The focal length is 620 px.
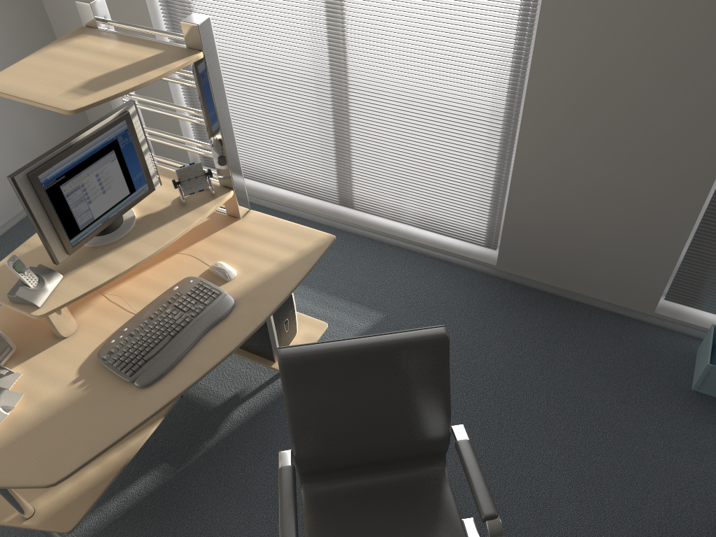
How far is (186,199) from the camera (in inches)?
97.0

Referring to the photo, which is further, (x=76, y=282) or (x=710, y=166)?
(x=710, y=166)

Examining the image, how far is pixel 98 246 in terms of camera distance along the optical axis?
7.50 feet

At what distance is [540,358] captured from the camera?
2.94 metres

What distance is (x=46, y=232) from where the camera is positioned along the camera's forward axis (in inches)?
81.6

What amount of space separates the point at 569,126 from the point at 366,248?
134 cm

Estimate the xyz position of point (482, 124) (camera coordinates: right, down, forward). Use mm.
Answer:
(576, -667, 2878)

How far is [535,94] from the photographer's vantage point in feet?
8.47

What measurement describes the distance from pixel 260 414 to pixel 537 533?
125cm

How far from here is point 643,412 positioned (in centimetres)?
272

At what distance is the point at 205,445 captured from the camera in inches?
106

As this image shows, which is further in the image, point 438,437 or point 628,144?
point 628,144

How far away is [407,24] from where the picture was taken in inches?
106

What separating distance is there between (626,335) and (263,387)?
69.5 inches

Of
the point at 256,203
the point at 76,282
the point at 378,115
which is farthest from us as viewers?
the point at 256,203

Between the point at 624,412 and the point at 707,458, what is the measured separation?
0.35 metres

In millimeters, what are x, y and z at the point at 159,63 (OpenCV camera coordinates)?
(-651, -673, 2035)

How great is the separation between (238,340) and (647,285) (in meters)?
1.98

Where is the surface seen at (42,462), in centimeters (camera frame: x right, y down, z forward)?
(-94, 58, 185)

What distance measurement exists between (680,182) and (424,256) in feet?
4.43

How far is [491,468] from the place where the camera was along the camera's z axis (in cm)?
256

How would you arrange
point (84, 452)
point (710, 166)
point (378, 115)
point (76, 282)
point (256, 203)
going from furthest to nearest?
1. point (256, 203)
2. point (378, 115)
3. point (710, 166)
4. point (76, 282)
5. point (84, 452)

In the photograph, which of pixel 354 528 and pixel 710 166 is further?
pixel 710 166
